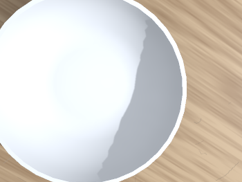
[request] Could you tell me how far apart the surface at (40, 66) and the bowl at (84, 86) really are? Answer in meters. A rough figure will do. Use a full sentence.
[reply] The direct distance between the surface at (40, 66) and the bowl at (84, 86) works out to 0.04 m.
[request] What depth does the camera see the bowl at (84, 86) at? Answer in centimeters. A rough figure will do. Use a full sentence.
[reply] Relative to the camera, the bowl at (84, 86) sits at a depth of 25 cm.
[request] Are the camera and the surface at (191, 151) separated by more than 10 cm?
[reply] yes
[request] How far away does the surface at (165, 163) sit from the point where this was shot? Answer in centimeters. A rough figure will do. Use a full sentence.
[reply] Relative to the camera, the surface at (165, 163) sits at a depth of 27 cm.
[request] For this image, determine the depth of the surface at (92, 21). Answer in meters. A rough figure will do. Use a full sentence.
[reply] The surface at (92, 21) lies at roughly 0.23 m from the camera.
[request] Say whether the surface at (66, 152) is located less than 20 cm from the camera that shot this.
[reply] no
